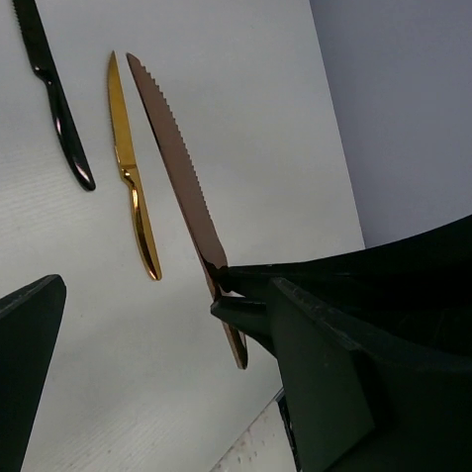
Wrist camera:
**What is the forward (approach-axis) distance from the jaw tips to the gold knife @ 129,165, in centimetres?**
~19.8 centimetres

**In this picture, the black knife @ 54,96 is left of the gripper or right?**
left

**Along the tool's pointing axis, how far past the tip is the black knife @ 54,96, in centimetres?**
~20.4 centimetres

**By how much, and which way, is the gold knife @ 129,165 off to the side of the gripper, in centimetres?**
4.2 centimetres to the left

